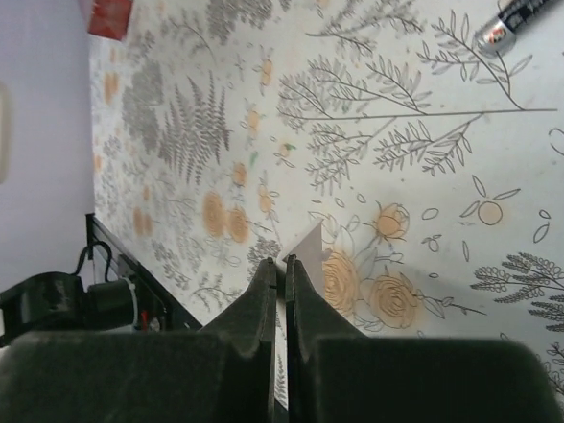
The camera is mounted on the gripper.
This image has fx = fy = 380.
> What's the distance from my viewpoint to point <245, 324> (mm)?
83
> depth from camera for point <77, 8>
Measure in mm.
645
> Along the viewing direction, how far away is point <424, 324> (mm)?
170
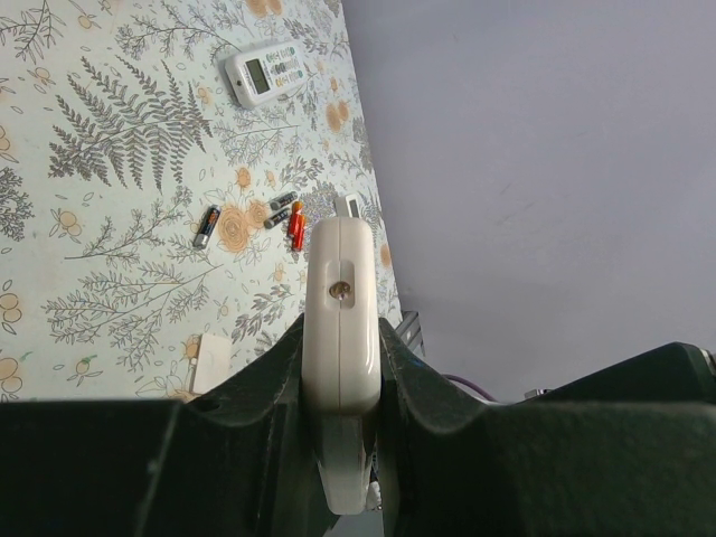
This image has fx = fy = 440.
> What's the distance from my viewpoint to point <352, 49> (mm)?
733
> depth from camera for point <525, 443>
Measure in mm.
32
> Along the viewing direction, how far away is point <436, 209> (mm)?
752
